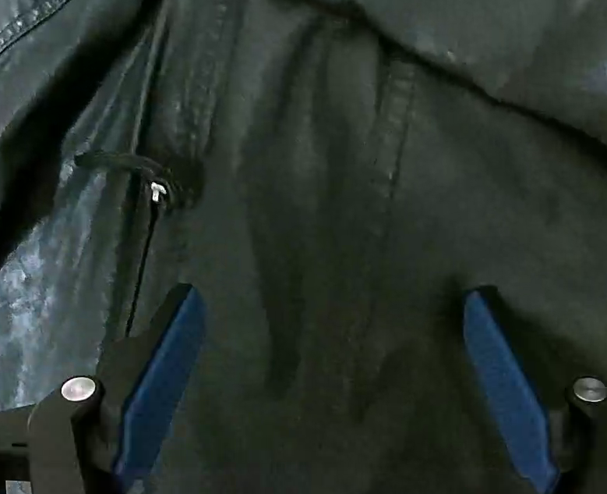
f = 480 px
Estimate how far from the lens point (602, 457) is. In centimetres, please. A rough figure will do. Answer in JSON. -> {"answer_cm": 6}
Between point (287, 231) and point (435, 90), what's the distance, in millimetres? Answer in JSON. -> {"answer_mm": 70}
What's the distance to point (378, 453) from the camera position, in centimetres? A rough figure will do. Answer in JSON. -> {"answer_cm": 15}
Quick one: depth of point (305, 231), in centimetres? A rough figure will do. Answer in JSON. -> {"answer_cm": 17}
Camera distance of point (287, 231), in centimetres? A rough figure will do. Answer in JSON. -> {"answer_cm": 17}
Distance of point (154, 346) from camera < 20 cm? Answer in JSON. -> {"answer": true}
